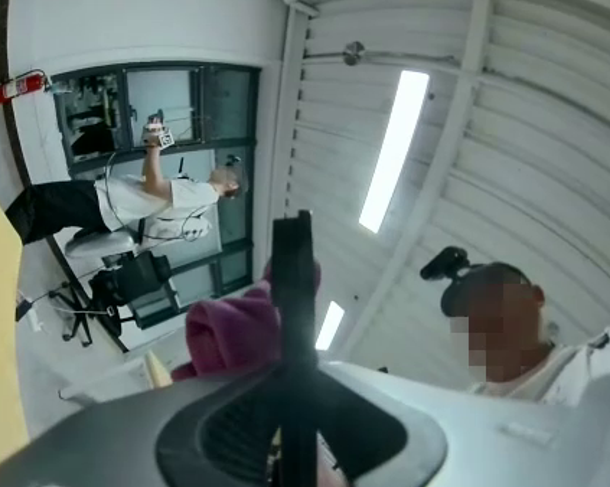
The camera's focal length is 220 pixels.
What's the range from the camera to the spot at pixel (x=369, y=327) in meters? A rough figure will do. 2.5 metres
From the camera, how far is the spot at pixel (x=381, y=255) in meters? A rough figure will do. 2.2 metres
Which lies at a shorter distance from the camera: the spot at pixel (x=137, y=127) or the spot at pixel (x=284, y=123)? The spot at pixel (x=137, y=127)
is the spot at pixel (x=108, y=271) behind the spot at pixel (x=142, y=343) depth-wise No
